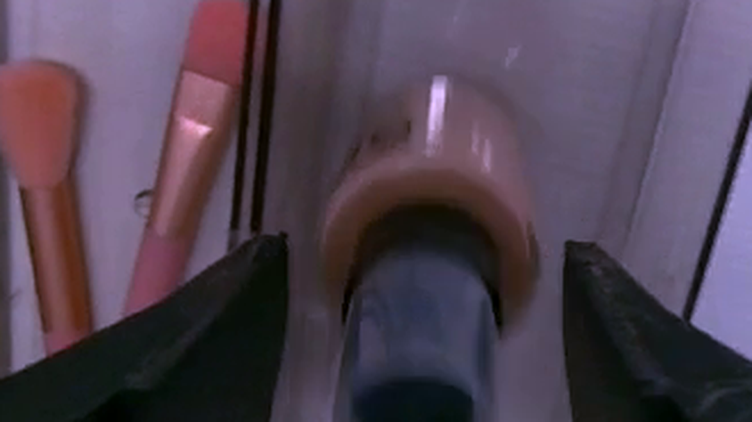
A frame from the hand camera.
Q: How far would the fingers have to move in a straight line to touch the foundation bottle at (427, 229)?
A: 1.8 centimetres
